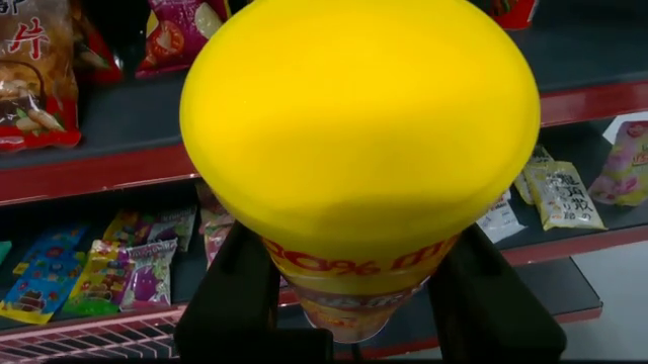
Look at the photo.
Say the depth of the spot at x=107, y=127. Give it in centimeters. Around 39.3 centimetres.
How far away does the spot at x=97, y=268 sit from the point where this was shot? Give it in centimeters. Around 72.4 centimetres.
Which is at a greater distance from the camera, the spot at x=163, y=82 or the spot at x=592, y=92? The spot at x=163, y=82.
Distance from the spot at x=70, y=330 to the spot at x=624, y=230? Give it in centimeters. Around 121.1 centimetres.
Check: the spot at x=141, y=259 nearer than 100 centimetres to camera? Yes.
I'd like to know the distance between the spot at x=163, y=82 and the spot at x=141, y=259. Give it in centimeters. Around 43.1 centimetres.
How far is the spot at x=624, y=230 from where the picture was taken? Give it in centimeters. Around 73.4 centimetres.
